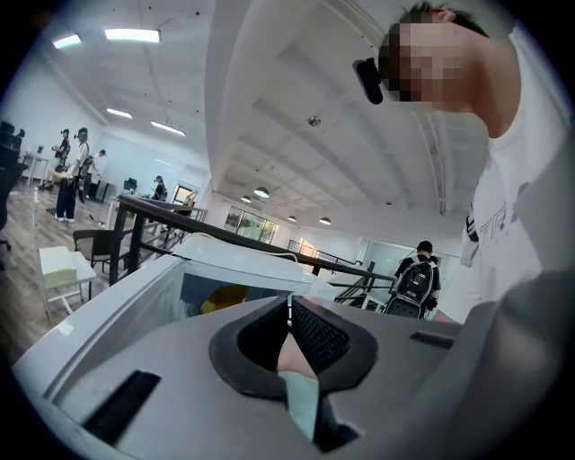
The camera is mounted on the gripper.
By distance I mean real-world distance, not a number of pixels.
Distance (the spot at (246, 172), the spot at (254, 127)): 3.0 metres.
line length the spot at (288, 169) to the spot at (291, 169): 0.2 metres.
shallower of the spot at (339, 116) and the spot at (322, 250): The spot at (339, 116).
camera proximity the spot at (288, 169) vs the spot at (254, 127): The spot at (254, 127).
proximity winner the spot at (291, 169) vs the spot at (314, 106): The spot at (314, 106).
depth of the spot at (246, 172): 6.1 metres.
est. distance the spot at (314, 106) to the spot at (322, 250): 5.5 metres.
